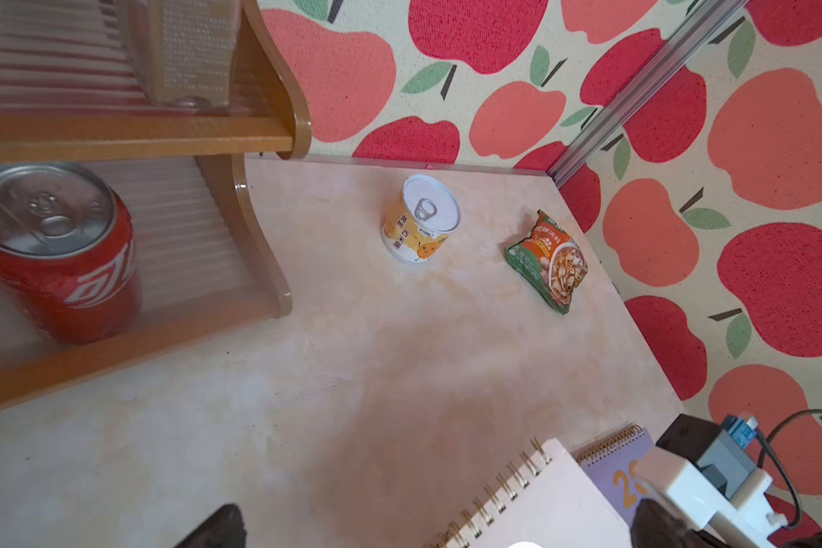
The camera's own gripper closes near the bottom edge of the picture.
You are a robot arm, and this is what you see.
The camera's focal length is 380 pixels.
(1) Distance the end effector must still advance to draw level with the red cola can at (42,223), in m?
Solution: about 0.112 m
(2) Is the red cola can at (42,223) rightward of where the gripper currently is? Write 1 for yes and 0 for no.
Solution: 0
